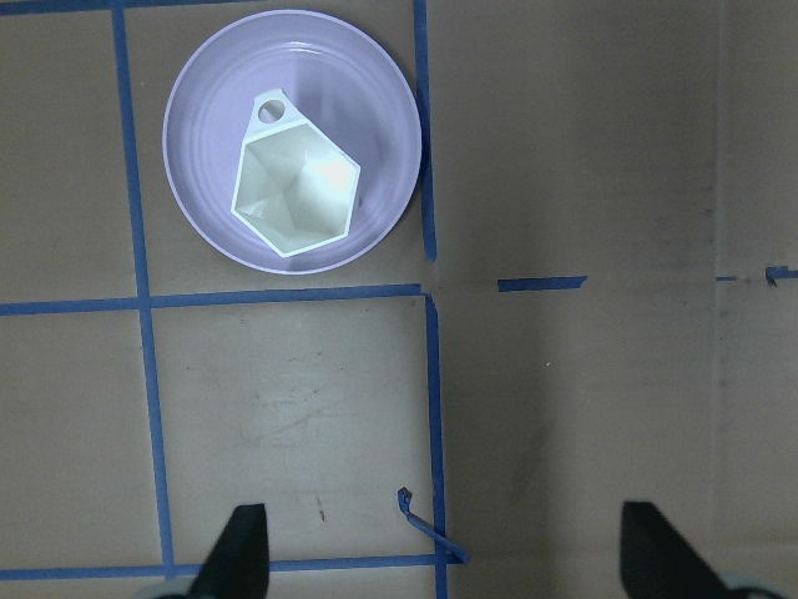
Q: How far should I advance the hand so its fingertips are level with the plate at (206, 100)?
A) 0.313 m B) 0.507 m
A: A
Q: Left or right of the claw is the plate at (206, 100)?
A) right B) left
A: B
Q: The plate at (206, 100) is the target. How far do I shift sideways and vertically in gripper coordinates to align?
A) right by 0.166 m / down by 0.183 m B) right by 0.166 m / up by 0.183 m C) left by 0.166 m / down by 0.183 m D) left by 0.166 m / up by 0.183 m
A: D
